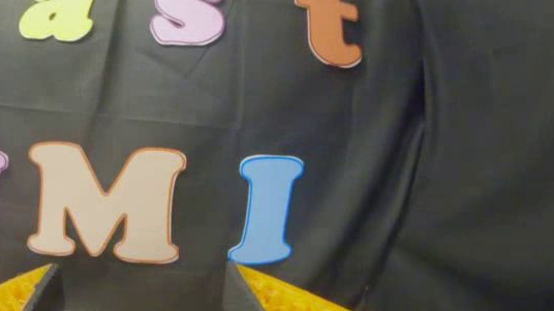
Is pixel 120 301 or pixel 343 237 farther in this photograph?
pixel 343 237

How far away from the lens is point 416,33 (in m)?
0.934

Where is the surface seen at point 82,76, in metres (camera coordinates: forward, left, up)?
(0.650, 0.446, 0.211)

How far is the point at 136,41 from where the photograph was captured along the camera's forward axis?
2.286 feet

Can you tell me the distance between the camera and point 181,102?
71.8 cm

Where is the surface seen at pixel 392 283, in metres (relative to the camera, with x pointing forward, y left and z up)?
(0.829, -0.355, -0.392)

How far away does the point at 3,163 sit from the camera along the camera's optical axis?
580 millimetres

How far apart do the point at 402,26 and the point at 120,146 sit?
0.907 meters

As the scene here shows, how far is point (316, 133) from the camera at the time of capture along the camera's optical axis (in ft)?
2.656

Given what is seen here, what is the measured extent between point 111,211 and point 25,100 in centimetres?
37.7

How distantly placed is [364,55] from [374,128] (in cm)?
22.3

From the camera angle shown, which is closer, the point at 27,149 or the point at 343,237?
the point at 27,149

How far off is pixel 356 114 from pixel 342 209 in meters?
0.268

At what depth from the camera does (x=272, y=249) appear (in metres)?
0.779

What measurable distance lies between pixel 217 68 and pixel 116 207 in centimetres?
43.7

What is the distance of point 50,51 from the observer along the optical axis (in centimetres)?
62.9

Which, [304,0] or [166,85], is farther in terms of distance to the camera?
[304,0]

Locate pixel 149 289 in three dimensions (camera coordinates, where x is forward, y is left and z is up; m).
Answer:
(0.690, 0.273, -0.373)

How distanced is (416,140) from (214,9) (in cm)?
67.1

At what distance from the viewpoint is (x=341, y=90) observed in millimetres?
837

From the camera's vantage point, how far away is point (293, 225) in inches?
31.23
